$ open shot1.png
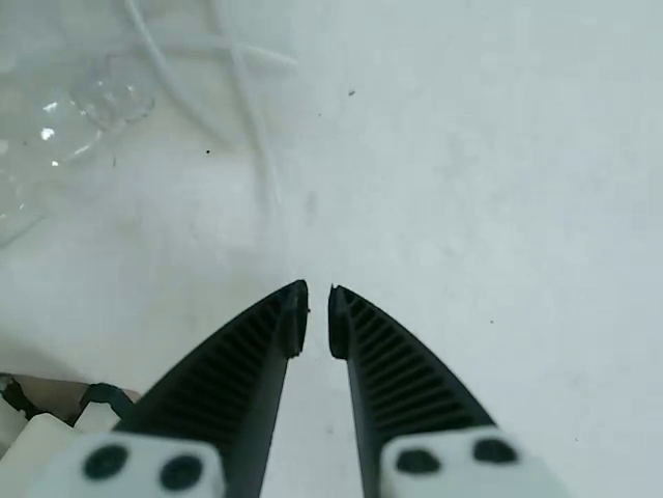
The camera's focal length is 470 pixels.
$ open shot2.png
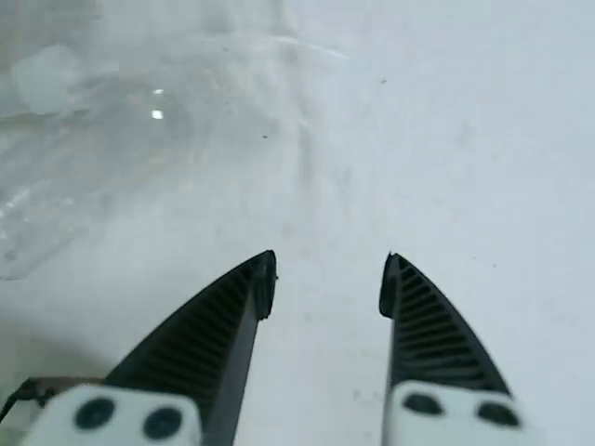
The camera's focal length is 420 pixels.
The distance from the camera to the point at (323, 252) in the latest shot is 20.5 cm.
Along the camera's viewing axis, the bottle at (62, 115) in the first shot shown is 16.7 cm out.
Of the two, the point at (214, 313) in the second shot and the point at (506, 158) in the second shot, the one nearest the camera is the point at (214, 313) in the second shot.
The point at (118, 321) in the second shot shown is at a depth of 21.0 cm.
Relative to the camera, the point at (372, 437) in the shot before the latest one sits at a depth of 8.5 cm.
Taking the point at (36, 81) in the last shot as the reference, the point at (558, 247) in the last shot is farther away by 4.3 cm.
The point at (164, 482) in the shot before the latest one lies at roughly 6.9 cm from the camera.
